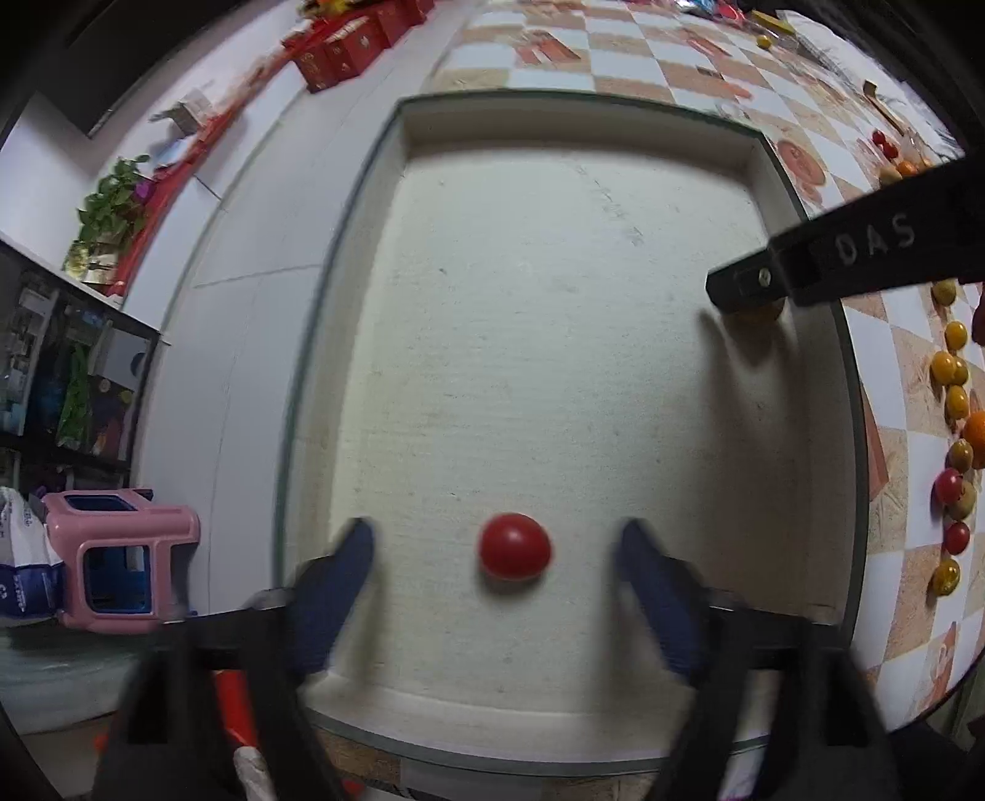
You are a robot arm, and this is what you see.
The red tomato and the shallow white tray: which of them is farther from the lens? the shallow white tray
